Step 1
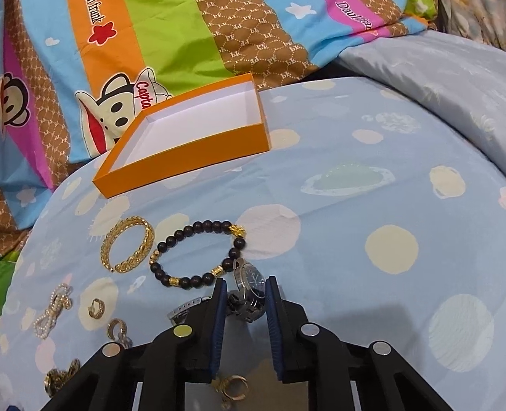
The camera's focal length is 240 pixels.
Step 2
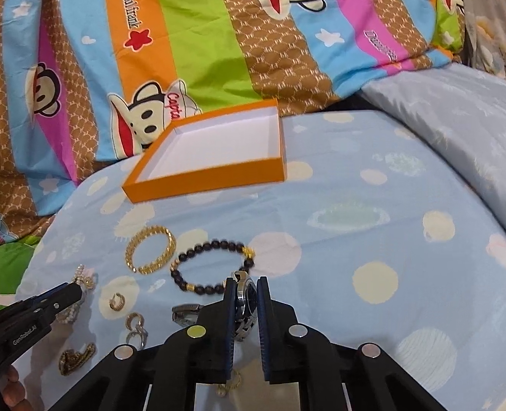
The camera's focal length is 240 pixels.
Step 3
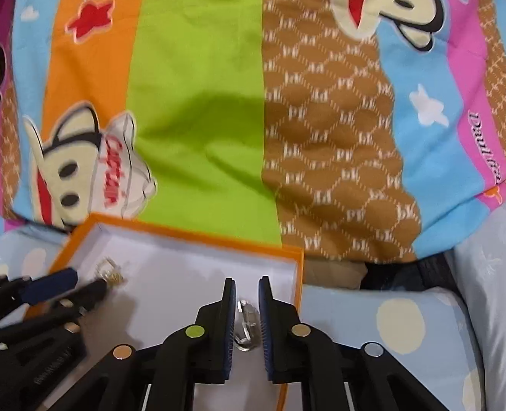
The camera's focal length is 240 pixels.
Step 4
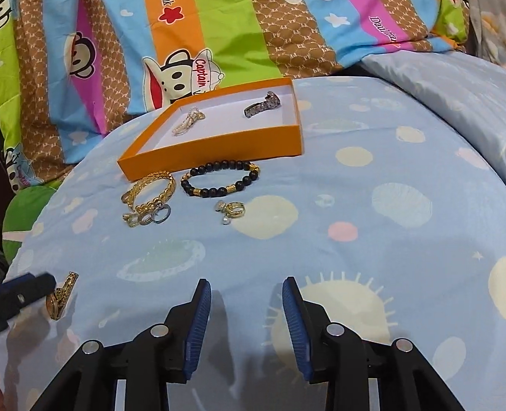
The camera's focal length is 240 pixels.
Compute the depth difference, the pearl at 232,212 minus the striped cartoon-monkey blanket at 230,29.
-11.5 inches
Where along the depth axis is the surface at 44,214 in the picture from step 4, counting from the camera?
11.7 inches
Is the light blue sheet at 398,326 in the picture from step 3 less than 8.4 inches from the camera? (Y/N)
Y
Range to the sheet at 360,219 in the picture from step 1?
5.8 inches
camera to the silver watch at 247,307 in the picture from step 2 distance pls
4.8 inches
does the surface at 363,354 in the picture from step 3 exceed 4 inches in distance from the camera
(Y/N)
N
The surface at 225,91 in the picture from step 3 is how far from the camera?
8.1 inches
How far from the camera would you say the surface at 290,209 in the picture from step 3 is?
9.2 inches
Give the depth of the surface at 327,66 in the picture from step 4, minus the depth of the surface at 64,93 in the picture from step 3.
9.7 inches
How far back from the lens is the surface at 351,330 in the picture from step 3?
5.9 inches
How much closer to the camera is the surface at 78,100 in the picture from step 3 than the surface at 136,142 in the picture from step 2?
10.4 inches
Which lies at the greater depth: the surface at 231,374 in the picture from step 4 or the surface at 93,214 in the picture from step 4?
The surface at 93,214 in the picture from step 4
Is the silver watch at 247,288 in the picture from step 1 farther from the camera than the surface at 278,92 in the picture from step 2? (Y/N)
N
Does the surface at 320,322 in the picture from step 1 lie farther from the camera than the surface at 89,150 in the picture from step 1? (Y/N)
N
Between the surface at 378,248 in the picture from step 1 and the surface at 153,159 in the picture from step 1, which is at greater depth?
The surface at 153,159 in the picture from step 1
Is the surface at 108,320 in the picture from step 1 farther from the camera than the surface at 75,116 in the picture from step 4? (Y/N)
N
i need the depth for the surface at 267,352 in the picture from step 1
4.2 inches
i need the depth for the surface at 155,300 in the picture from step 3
6.5 inches
